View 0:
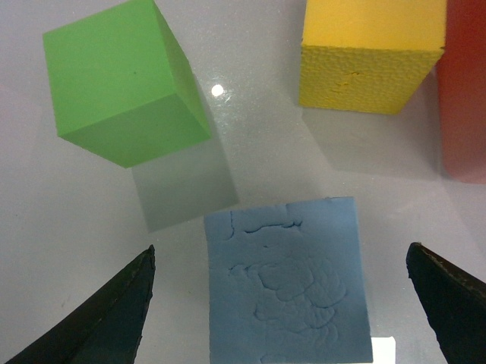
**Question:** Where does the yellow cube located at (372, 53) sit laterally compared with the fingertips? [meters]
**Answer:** right: 0.050

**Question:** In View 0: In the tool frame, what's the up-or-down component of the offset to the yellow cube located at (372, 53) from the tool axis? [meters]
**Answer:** up: 0.054

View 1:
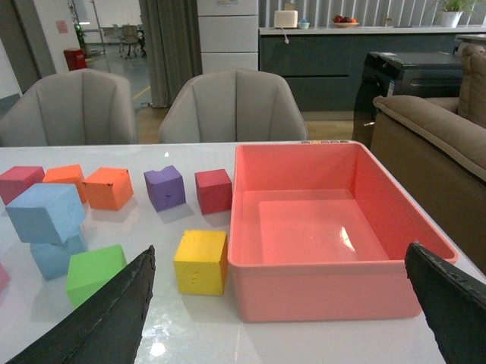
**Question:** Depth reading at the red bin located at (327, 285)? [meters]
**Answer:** 0.332

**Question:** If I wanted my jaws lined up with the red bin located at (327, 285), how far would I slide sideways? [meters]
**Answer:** right: 0.084

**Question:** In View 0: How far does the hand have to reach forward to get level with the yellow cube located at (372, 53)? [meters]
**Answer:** 0.071

